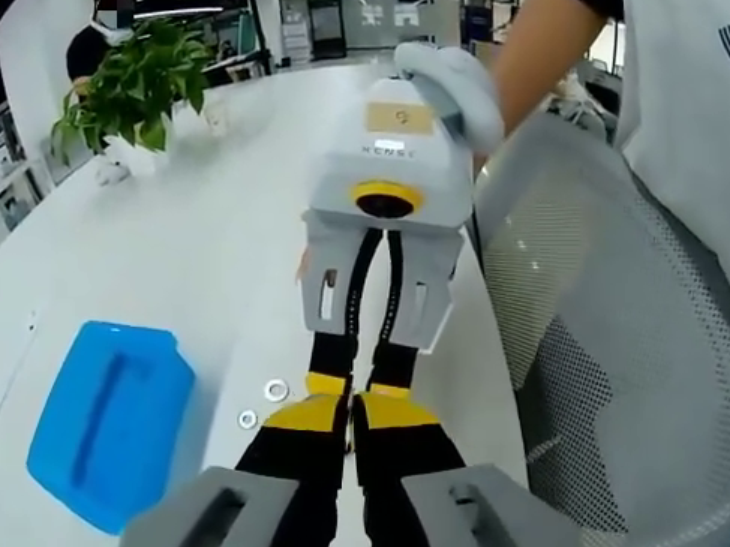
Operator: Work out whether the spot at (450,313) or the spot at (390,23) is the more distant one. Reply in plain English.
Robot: I think the spot at (390,23).
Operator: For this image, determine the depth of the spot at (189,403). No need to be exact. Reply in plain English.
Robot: 22 cm, roughly.
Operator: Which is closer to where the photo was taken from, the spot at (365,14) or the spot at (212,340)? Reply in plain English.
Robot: Closer: the spot at (212,340)
